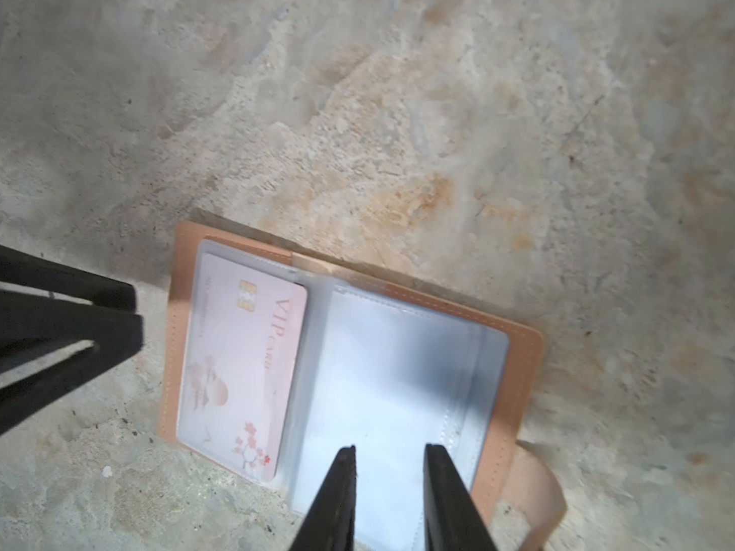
the pale pink card size along longest axis:
9 cm
the pale pink card depth (from camera):
15 cm
